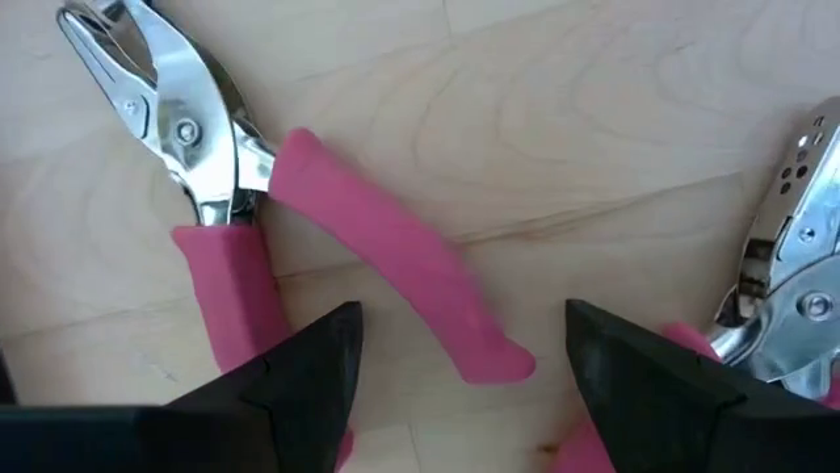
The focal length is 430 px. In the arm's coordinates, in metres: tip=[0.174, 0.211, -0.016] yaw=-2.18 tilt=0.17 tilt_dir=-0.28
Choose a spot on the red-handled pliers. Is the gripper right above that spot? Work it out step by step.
Red-handled pliers: pixel (381, 250)
Where the gripper would land: (463, 315)
Gap right in the picture ≈ -0.018 m
Gap up in the picture ≈ 0.021 m
Picture right, in the arm's axes = (cos(yaw), sin(yaw)) = (cos(-2.18), sin(-2.18)) = (-0.572, -0.820)
Picture up, in the arm's axes = (-sin(yaw), cos(yaw)) = (0.820, -0.572)
Move = gap right × picture right + gap up × picture up = -0.018 × (-0.572, -0.820) + 0.021 × (0.820, -0.572) = (0.028, 0.003) m
New position = tip + move = (0.174, 0.211) + (0.028, 0.003) = (0.202, 0.214) m
Length of the move = √(0.028² + 0.003²) = 0.028 m
Lined up (within 0.02 m)? 0.028 ≥ 0.02, so no
